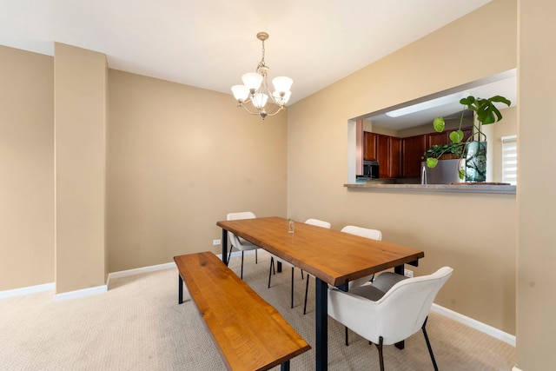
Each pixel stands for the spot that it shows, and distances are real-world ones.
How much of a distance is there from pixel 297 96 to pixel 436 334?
350cm

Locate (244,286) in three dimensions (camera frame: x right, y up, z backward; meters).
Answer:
(-0.25, -0.76, -1.72)

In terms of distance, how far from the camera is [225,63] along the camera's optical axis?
9.12 ft

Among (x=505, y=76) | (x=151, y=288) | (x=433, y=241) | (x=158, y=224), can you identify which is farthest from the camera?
(x=158, y=224)

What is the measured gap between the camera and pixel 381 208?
270 centimetres

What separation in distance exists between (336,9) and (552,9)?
1319mm

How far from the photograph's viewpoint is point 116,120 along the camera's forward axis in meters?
2.96

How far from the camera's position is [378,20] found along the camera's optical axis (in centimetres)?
202

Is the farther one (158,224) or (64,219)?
(158,224)

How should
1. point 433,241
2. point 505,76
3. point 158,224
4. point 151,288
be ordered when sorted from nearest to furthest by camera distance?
point 505,76, point 433,241, point 151,288, point 158,224

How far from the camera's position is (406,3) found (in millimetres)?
1832

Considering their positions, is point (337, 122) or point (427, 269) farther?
point (337, 122)

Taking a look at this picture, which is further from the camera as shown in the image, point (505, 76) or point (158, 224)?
point (158, 224)

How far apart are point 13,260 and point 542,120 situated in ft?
15.5

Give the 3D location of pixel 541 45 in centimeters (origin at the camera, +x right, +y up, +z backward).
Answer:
(153, 81, -133)

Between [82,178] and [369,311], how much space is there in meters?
2.97

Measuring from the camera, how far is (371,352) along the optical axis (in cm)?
165

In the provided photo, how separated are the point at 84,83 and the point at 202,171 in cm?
167

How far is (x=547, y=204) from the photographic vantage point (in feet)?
4.29

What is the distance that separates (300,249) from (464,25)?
2357 mm

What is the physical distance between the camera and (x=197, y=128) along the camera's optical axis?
348cm

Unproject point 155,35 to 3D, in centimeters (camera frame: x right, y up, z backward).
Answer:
(-120, 148, -225)

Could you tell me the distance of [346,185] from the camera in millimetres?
3080
